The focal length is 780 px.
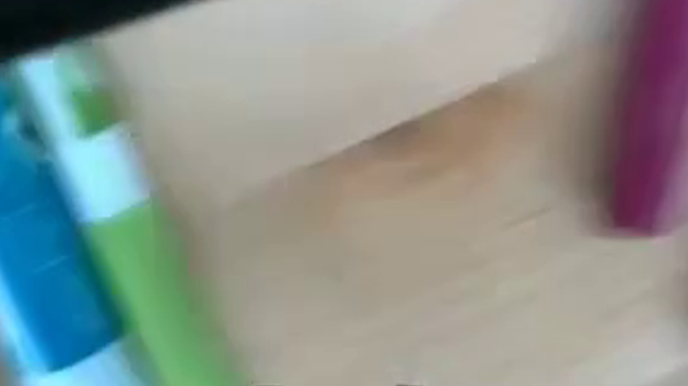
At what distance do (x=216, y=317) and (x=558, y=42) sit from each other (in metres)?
0.066

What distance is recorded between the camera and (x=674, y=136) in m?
0.115

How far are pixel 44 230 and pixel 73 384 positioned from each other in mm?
24

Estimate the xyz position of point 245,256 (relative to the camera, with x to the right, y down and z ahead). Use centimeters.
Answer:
(-1.6, 1.0, 12.4)

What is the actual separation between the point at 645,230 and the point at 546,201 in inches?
0.57

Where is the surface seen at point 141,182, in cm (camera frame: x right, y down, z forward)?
(-3.0, -0.2, 11.6)

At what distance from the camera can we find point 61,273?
11.0 cm

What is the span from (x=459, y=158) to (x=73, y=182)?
57 mm

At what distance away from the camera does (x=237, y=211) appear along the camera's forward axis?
0.122 meters

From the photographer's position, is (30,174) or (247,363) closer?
(30,174)

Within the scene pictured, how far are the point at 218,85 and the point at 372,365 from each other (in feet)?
0.167

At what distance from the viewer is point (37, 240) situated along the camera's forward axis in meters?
0.108

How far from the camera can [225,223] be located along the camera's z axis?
12.3 cm

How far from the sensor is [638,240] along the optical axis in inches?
4.80

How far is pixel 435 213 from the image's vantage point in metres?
0.122

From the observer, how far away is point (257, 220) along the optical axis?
4.82 inches

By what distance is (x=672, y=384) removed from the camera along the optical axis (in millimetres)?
127

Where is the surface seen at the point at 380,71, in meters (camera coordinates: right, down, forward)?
(0.005, -0.017, 0.117)

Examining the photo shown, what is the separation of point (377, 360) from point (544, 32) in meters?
0.056
